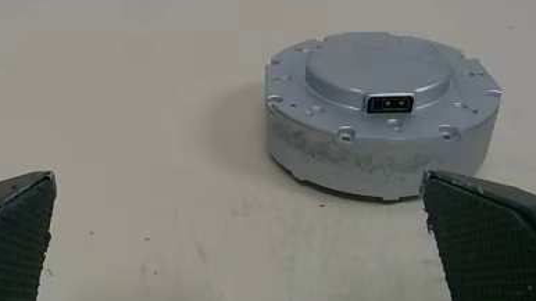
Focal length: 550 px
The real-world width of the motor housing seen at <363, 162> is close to 7.7 centimeters.
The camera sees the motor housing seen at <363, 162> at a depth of 17.8 centimeters.
